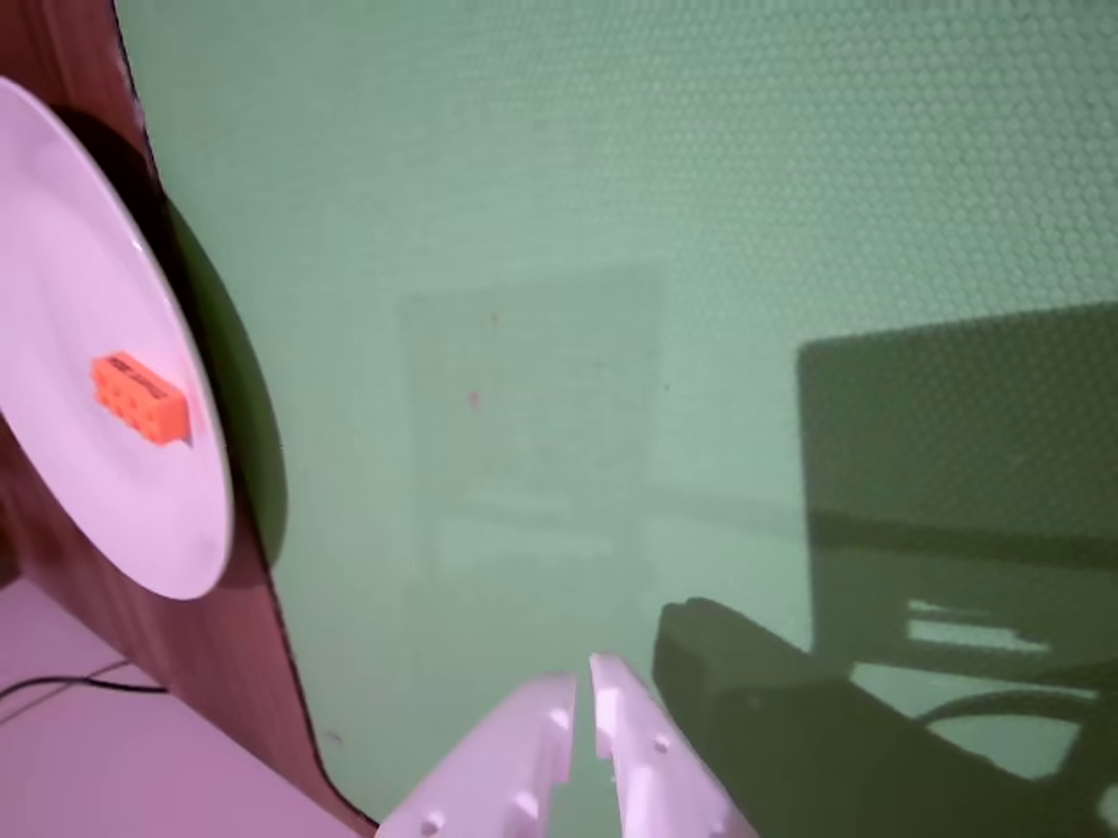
* **the lego block located at x=140, y=397_width (centimeters):** 2.0
* **the lego block located at x=140, y=397 measured length (centimeters):** 3.9
* **estimated depth of the lego block located at x=140, y=397 (centimeters):** 19.9
